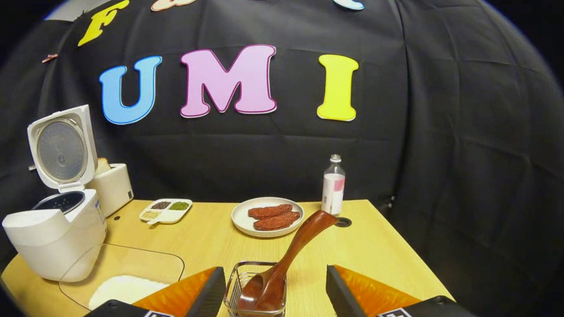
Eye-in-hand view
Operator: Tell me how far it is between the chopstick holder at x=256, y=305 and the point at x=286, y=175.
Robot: The estimated distance from the point at x=286, y=175 to the chopstick holder at x=256, y=305 is 59.5 cm.
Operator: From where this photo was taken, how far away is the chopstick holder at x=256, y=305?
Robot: The chopstick holder at x=256, y=305 lies at roughly 18.4 cm from the camera.
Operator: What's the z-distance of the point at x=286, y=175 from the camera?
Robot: From the lens, the point at x=286, y=175 is about 76.4 cm away.
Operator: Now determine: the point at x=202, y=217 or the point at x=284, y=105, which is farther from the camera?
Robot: For the point at x=202, y=217 versus the point at x=284, y=105, the deeper object is the point at x=284, y=105.
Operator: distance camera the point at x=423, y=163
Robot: The point at x=423, y=163 appears at a camera distance of 67.6 cm.
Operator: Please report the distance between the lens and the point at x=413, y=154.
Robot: The depth at the point at x=413, y=154 is 73.5 cm.
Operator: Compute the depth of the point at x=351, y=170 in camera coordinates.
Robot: The point at x=351, y=170 lies at roughly 78.3 cm from the camera.
